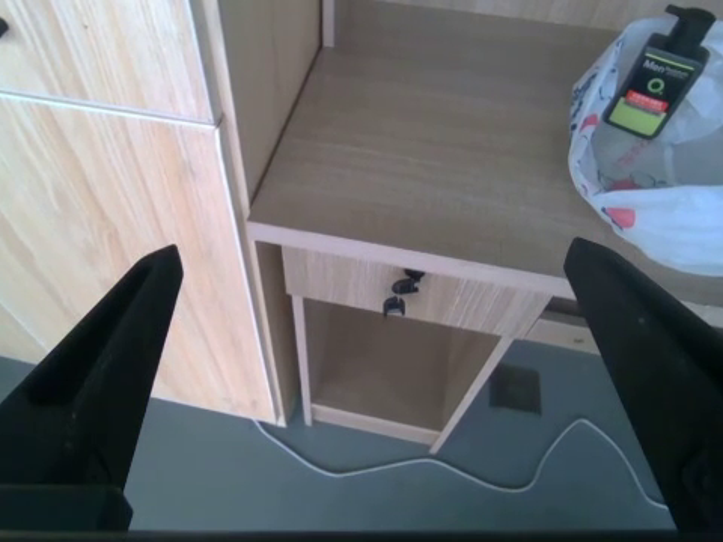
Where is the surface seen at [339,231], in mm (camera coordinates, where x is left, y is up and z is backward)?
(22, 38, -483)

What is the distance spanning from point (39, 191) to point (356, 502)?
78.7 centimetres

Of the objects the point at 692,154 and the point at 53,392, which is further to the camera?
the point at 692,154

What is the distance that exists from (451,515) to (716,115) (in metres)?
0.79

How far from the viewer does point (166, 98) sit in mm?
387

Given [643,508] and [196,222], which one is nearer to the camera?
[196,222]

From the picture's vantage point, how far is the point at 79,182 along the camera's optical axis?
483mm

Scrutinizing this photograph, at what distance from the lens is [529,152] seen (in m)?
0.57

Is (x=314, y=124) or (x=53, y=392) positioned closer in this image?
(x=53, y=392)

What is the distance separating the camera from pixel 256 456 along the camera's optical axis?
3.296 feet

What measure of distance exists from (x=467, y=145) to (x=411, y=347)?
55.0 centimetres

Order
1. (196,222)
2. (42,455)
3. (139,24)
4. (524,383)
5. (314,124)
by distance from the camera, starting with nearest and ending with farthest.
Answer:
(42,455) → (139,24) → (196,222) → (314,124) → (524,383)

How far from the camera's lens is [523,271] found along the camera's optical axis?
0.47 metres

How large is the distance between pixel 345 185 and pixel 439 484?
0.73 metres

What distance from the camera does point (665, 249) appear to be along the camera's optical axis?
0.46 metres

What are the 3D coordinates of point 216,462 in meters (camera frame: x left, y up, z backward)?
(0.298, -0.395, -0.992)

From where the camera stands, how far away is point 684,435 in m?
0.09

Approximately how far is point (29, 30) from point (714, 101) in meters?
0.70

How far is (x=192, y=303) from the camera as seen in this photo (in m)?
0.64

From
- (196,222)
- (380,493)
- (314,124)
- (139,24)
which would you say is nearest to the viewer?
(139,24)

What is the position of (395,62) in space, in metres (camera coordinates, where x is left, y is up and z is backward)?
(-0.043, 0.270, -0.655)

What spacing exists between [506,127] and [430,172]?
12.6 cm

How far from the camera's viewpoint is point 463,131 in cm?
58.3
